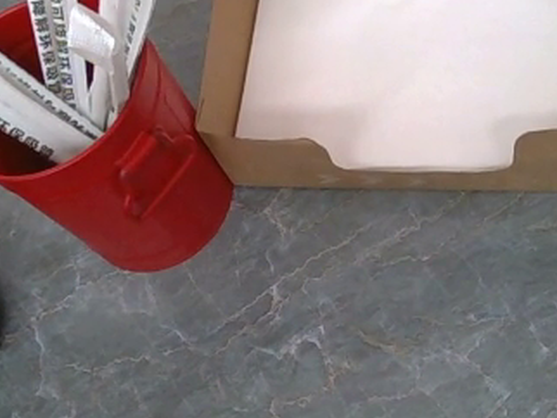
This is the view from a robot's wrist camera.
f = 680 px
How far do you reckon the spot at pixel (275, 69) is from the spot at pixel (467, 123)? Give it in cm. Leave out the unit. 11
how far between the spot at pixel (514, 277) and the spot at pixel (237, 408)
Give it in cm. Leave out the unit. 14
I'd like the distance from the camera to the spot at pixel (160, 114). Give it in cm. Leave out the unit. 29
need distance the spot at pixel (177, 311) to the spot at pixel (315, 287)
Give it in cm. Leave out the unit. 7
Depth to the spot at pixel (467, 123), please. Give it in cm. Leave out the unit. 33
